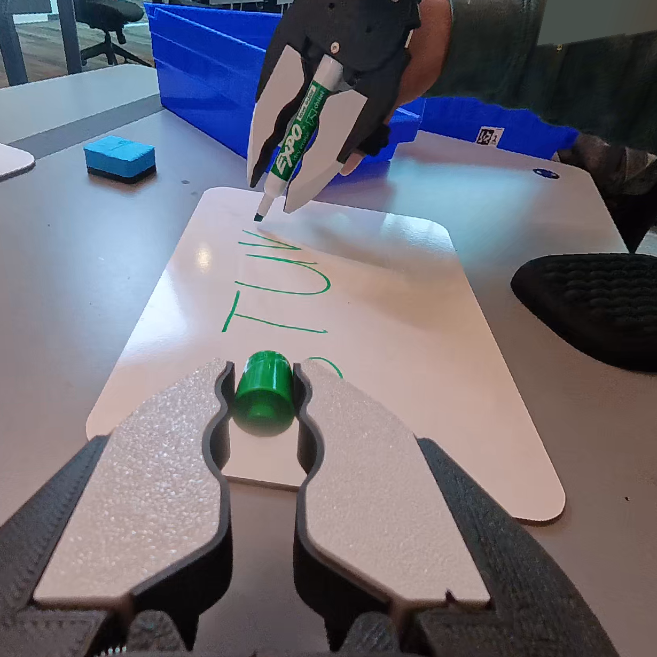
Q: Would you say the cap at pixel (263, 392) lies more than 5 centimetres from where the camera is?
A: Yes
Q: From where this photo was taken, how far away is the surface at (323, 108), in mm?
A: Approximately 331 millimetres.
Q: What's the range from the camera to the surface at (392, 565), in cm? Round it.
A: Roughly 7 centimetres from the viewpoint.
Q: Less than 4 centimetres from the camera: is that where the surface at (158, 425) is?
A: No
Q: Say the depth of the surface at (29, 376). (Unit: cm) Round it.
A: It's about 20 centimetres away.
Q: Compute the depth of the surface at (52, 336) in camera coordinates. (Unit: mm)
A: Depth: 223 millimetres.
